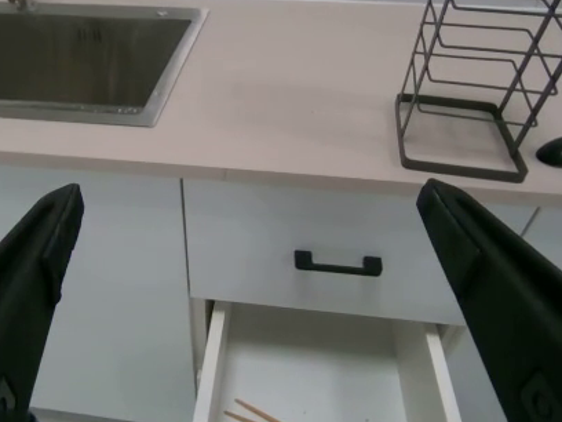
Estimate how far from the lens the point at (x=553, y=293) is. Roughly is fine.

4 inches

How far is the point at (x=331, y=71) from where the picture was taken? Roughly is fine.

25 inches

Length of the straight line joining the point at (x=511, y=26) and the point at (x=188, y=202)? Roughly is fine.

28 inches

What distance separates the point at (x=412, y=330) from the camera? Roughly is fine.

27 inches

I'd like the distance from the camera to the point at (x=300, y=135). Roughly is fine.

20 inches

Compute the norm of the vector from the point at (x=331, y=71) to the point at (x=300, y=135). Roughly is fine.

7 inches

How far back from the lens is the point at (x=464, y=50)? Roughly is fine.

30 inches

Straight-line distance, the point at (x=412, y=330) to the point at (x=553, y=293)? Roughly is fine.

25 inches

